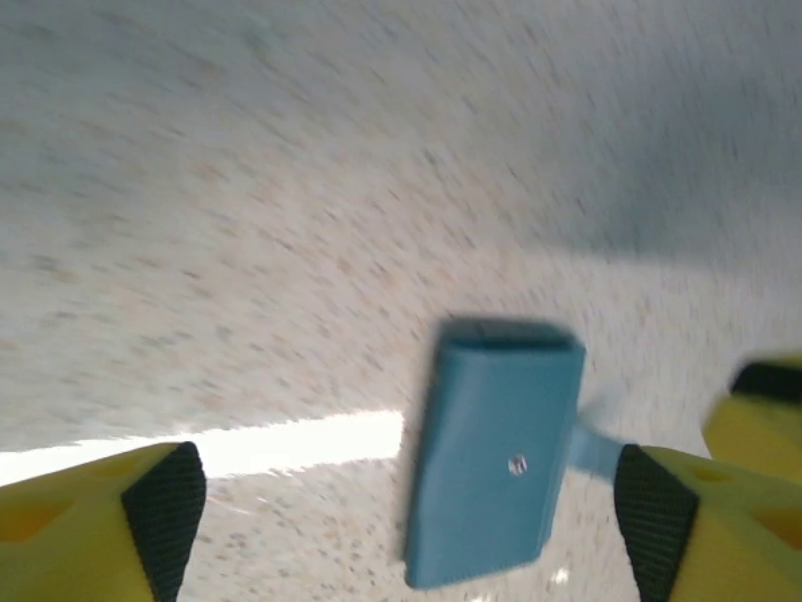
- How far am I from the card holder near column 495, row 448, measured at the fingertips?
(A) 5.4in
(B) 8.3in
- A
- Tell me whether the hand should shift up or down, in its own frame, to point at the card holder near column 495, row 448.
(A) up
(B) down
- B
